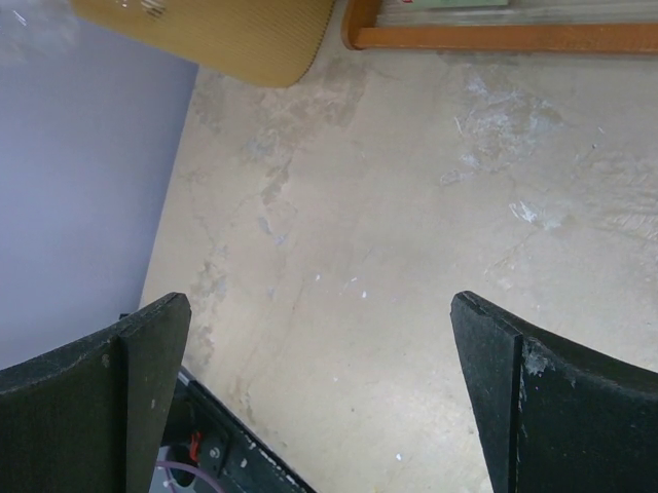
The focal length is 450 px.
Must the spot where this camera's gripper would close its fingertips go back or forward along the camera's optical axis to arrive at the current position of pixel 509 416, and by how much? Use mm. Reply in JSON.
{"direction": "back", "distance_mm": 45}

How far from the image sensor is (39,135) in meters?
0.661

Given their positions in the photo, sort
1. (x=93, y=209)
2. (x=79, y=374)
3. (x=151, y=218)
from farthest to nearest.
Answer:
(x=151, y=218)
(x=93, y=209)
(x=79, y=374)

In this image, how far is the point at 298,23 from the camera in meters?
0.531

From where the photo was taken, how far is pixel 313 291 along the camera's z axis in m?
0.531

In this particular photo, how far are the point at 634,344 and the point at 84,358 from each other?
1.168 feet

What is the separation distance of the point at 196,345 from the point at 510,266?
485 mm

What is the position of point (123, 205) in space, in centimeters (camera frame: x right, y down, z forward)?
(-36.4, -7.2, 78.1)

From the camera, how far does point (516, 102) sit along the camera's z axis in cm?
39.5

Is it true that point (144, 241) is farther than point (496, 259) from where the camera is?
Yes

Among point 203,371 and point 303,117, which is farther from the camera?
point 203,371

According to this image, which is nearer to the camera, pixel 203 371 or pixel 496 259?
pixel 496 259

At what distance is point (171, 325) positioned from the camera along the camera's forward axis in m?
0.131

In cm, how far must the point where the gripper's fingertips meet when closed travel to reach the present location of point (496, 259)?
28.4

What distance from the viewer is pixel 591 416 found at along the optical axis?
0.239ft

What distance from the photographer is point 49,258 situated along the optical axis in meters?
0.721

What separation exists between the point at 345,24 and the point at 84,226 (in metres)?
0.543

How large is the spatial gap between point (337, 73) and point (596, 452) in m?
0.535

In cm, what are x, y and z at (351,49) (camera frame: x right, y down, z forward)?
(2.5, -22.5, 51.0)

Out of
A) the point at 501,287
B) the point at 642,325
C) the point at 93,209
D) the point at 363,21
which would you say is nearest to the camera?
the point at 642,325

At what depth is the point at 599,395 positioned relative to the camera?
0.071 meters

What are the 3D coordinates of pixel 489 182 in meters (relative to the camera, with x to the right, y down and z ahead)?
(0.145, -0.058, 0.403)

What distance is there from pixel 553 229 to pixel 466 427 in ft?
0.613

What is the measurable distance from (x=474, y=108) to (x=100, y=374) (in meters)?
0.410

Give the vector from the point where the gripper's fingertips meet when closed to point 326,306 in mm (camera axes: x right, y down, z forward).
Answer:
(0, 52, 366)

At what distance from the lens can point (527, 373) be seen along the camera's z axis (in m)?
0.095

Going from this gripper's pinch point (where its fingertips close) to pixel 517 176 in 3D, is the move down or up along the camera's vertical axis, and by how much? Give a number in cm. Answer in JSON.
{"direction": "up", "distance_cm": 7.9}
